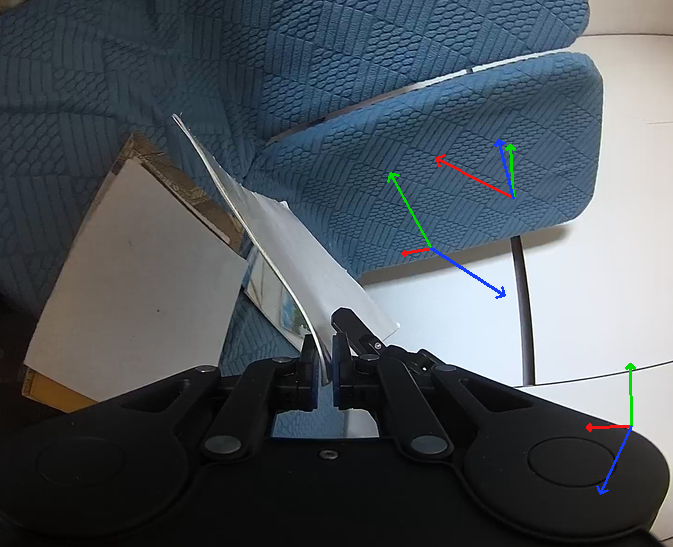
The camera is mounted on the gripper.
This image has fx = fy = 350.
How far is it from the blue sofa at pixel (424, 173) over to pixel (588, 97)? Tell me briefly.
Approximately 0.301 m.
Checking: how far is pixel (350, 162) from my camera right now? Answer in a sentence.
The depth is 0.518 m.
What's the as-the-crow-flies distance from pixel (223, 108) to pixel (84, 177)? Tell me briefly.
Somewhere around 0.248 m.
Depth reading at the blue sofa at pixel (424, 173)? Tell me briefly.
0.531 m, roughly.
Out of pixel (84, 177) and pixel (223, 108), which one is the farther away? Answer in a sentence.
Pixel (223, 108) sits farther back.
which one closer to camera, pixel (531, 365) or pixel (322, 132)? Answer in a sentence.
Pixel (322, 132) is closer.
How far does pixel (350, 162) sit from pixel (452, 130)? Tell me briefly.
Just about 0.162 m.
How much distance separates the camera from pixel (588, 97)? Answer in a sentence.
I'd say 0.368 m.
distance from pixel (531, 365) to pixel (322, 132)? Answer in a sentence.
I get 0.584 m.
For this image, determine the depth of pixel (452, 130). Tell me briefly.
0.455 m, roughly.
